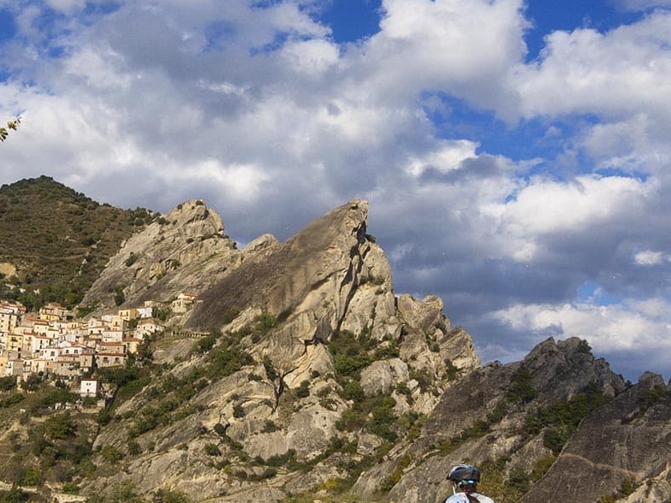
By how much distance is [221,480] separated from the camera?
2318 inches

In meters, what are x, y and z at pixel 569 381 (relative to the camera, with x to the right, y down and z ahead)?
(14.27, 7.95, 52.73)

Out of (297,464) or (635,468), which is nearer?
(635,468)

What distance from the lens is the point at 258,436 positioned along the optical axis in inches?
2523

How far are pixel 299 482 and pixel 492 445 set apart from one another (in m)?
16.6

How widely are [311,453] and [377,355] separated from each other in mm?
16577

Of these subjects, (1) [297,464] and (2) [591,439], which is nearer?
(2) [591,439]

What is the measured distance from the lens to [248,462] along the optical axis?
61.8 metres

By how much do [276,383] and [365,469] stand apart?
55.2 feet

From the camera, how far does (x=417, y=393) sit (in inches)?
2694

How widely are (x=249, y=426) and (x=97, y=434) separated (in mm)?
17048

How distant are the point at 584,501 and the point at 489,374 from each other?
2007 cm

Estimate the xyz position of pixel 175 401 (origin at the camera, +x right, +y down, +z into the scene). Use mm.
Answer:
(-13993, 13049, 72848)

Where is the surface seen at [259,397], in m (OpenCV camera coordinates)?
(-6.17, 11.65, 67.34)

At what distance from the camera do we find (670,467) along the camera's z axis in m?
38.7

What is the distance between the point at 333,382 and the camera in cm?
7189

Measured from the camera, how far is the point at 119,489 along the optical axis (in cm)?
6031

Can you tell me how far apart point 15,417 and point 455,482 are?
7900 centimetres

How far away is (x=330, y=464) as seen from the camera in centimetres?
6003

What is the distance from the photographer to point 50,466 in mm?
67962
